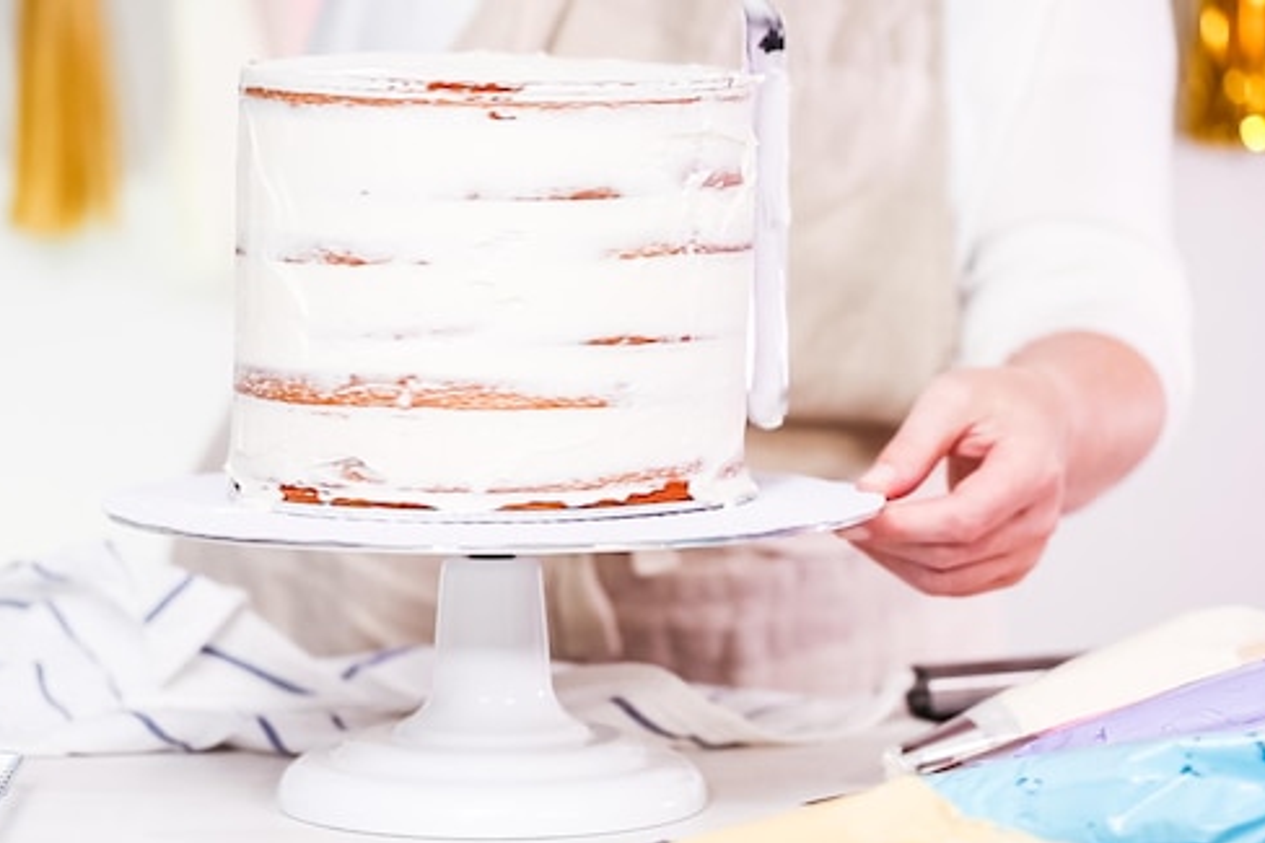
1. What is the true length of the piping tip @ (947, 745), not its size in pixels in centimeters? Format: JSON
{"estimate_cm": 5}
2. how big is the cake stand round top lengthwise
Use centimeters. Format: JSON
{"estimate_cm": 29}
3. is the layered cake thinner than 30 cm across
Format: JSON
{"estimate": true}
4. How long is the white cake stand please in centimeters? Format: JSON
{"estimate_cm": 30}
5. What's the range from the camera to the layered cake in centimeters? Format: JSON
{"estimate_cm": 170}
